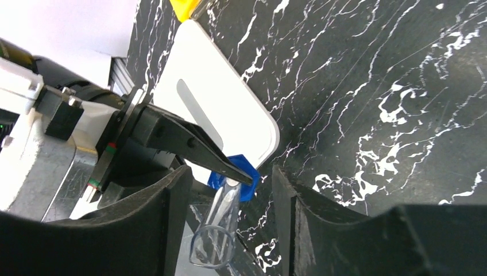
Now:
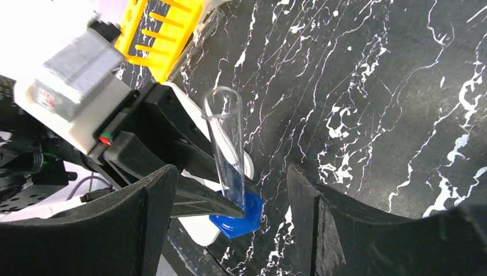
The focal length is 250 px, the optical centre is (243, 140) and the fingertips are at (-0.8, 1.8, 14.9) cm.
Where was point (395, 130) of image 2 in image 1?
[473, 128]
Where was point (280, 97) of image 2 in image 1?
[326, 60]
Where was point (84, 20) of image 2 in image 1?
out of view
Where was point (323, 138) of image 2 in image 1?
[370, 120]
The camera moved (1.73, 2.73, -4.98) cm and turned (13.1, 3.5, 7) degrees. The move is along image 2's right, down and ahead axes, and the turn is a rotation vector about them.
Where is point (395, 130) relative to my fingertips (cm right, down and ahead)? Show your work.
In image 1: (473, 128)
Lens distortion: small
Without the rotation = (473, 128) rotated by (-13.1, -3.5, -7) degrees = (447, 159)
Shift in x = 447 − 395 = 52 px
Pixels from centre = 447 − 243 = 204 px
Depth = (focal length × move right − pixels from centre × move ahead) / shift = (250 × 1.73 − 204 × (-4.98)) / 52 = (432.5 − (-1015.92)) / 52 = 1448.42 / 52 = 27.9 cm
Right of the camera ≈ 17.1 cm
Down from the camera ≈ -1.2 cm
Offset = (right, down, depth) − fingertips = (17.1, -1.2, 27.9) − (-0.8, 1.8, 14.9) = (17.9, -3.0, 13.0) cm
Between the fingers? no
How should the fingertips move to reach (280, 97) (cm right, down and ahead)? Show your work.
In image 1: (326, 60)
Lens distortion: small
Without the rotation = (326, 60) rotated by (-13.1, -3.5, -7) degrees = (300, 113)
Shift in x = 300 − 280 = 20 px
Pixels from centre = 300 − 243 = 57 px
Depth = (focal length × move right − pixels from centre × move ahead) / shift = (250 × 1.73 − 57 × (-4.98)) / 20 = (432.5 − (-283.86)) / 20 = 716.36 / 20 = 35.8 cm
Right of the camera = (x − centre x) × depth / focal length = (280 − 243) × 35.8 / 250 = 5.3 cm
Down from the camera = (y − centre y) × depth / focal length = (97 − 140) × 35.8 / 250 = -6.2 cm
Offset = (right, down, depth) − fingertips = (5.3, -6.2, 35.8) − (-0.8, 1.8, 14.9) = (6.1, -8.0, 20.9) cm
Between the fingers? no
